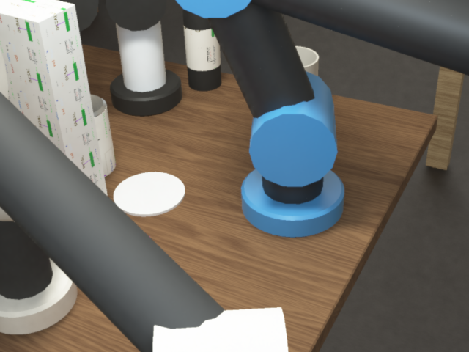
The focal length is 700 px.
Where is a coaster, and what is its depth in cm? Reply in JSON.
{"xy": [149, 193], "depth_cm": 98.9}
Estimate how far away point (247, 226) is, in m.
0.927
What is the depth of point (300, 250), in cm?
88.5
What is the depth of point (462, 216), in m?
2.014
